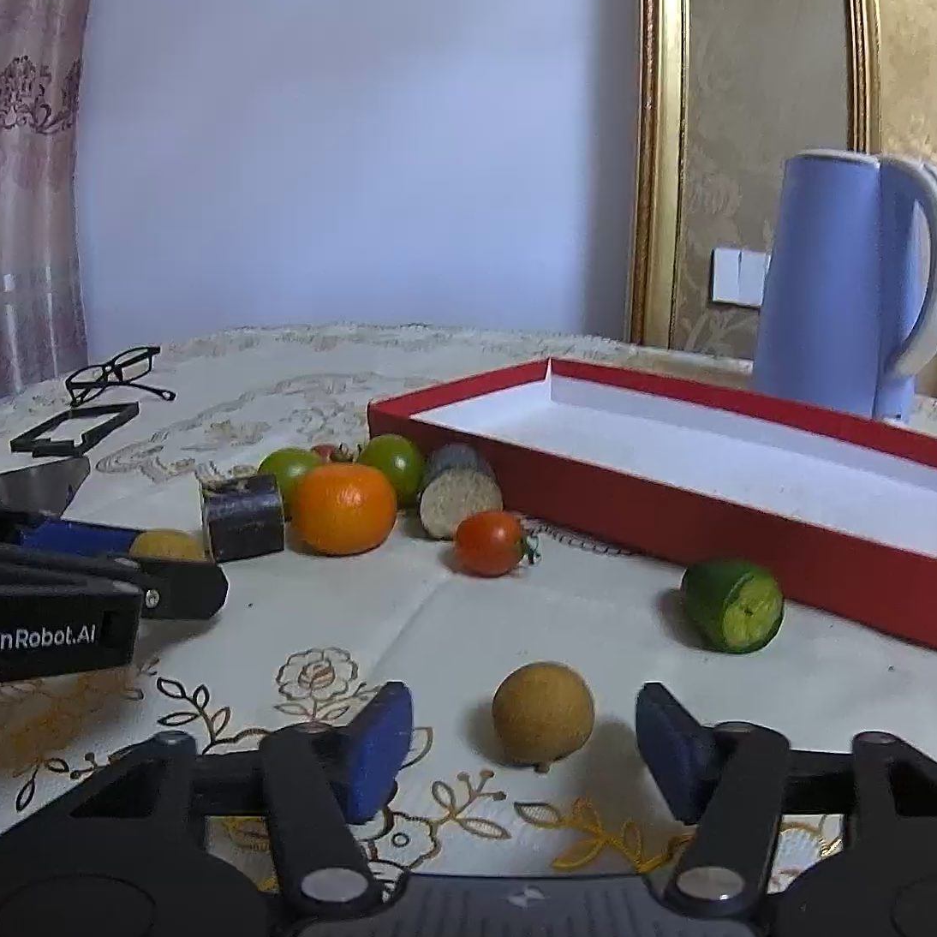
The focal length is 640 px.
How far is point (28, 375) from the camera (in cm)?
108.3
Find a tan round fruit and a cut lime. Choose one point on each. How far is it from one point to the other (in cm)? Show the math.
Tan round fruit: pixel (542, 705), depth ≈ 15.5 cm
Cut lime: pixel (733, 600), depth ≈ 19.9 cm
Difference across the image ≈ 6.7 cm
Depth difference = 19.9 − 15.5 = 4.4 cm
Distance = √(difference across the image² + depth difference²) = √(6.7² + 4.4²) = 8.0 cm
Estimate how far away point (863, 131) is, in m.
0.783
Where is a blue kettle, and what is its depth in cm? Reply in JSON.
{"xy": [847, 318], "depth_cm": 42.7}
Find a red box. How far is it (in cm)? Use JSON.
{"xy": [776, 462], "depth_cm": 37.5}
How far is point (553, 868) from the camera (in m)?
0.133
